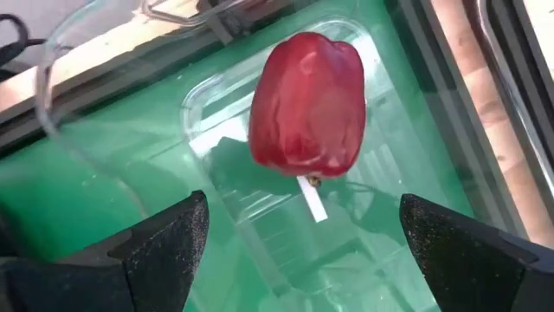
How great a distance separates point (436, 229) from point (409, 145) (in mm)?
117

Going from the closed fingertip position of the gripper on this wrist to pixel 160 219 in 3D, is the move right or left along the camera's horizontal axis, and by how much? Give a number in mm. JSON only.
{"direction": "left", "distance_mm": 44}

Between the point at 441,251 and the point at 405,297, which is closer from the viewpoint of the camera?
the point at 441,251

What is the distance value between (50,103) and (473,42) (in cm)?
27.5

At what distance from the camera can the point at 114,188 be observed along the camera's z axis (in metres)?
0.19

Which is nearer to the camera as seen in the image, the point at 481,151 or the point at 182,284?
the point at 182,284

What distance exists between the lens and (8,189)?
189 mm

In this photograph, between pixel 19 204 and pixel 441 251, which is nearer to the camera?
pixel 441 251

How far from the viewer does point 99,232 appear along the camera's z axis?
0.641 ft

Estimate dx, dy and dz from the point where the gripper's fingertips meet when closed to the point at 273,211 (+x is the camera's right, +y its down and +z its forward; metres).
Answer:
(-0.013, 0.019, 0.083)

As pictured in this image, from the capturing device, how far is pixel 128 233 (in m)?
0.07

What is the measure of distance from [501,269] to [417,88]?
0.15m

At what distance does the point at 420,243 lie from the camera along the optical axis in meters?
0.09

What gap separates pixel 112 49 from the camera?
177mm

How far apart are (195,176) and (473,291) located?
161mm

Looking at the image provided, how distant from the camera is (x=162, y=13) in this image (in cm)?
17.5

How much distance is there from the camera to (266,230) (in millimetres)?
194

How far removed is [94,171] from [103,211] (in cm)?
2.8

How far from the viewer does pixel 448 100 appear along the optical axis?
18.2 cm

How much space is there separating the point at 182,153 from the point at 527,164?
0.770 ft

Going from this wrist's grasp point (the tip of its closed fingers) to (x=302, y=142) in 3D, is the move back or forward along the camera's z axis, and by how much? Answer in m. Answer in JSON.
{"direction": "forward", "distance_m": 0.025}

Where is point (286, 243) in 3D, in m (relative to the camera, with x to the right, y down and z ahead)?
(0.007, 0.060, 0.194)

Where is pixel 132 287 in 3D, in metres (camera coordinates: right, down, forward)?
(-0.031, 0.028, 0.060)

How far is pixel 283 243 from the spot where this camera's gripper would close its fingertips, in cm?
9.5

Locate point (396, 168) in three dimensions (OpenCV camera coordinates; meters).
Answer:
(0.082, 0.007, 0.190)
